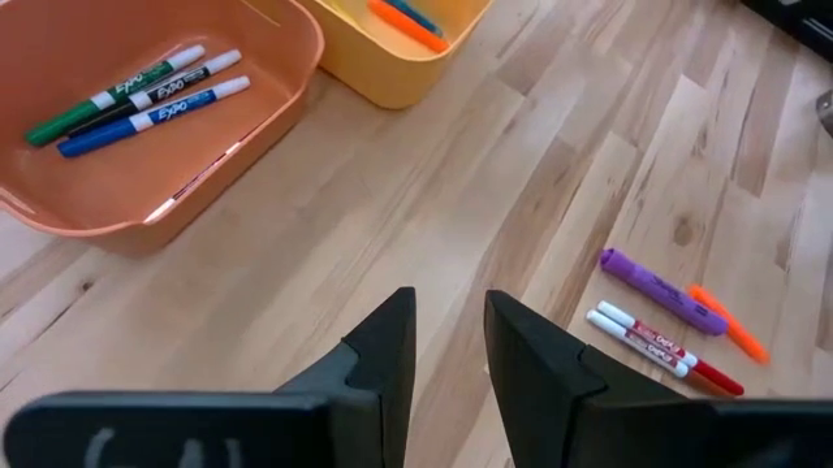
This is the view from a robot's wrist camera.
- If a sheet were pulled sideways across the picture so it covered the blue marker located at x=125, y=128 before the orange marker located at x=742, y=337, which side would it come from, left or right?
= left
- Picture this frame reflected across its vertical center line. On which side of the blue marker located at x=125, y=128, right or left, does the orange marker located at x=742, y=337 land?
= left
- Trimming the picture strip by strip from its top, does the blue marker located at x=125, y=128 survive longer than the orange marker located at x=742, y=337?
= no
